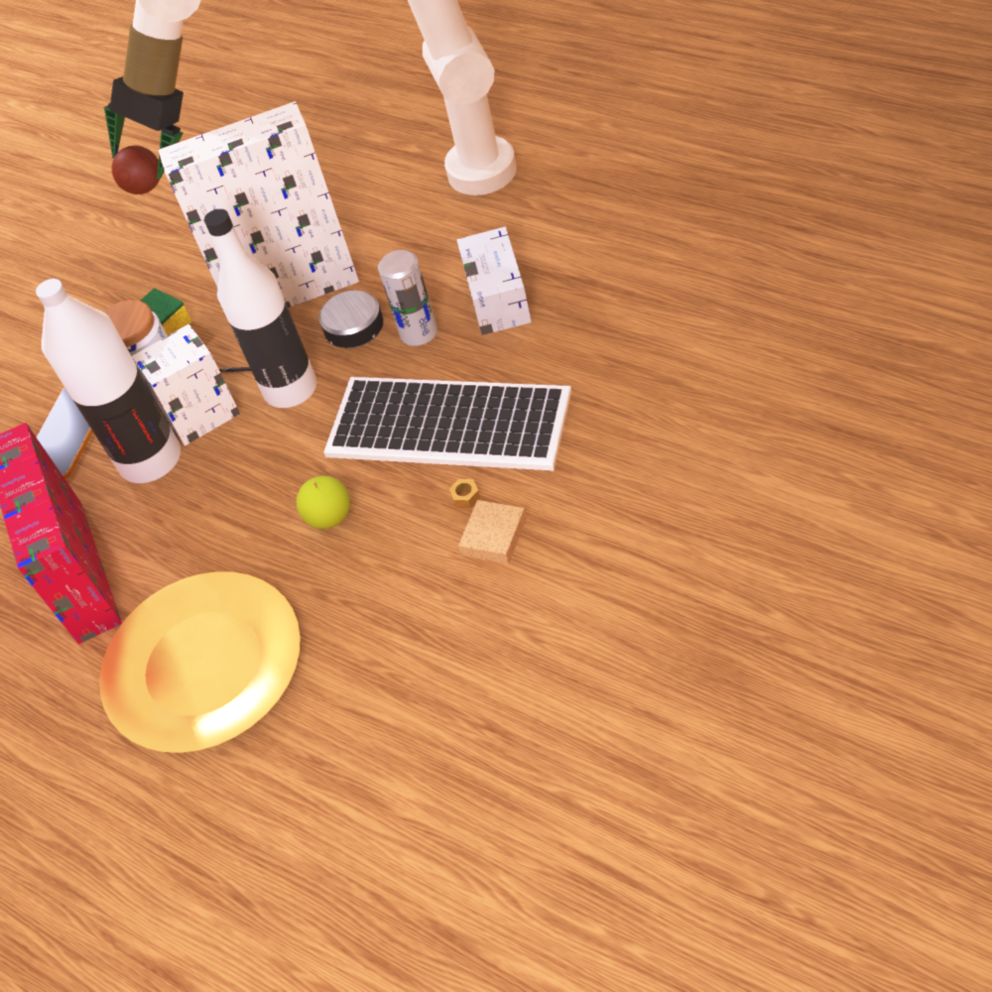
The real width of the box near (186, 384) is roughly nine centimetres.
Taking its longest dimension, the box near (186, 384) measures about fourteen centimetres.
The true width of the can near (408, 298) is five centimetres.
